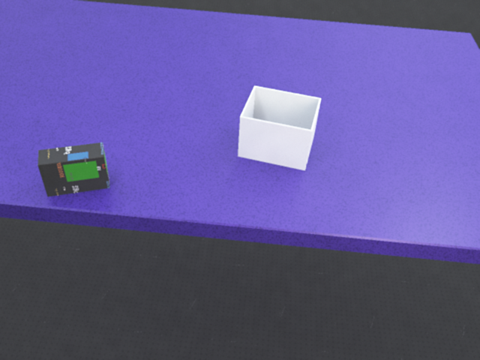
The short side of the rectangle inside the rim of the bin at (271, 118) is 3.0 inches.
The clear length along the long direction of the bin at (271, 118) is 3.7 inches.
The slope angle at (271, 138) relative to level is 90°.
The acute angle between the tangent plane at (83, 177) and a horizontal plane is 90°.
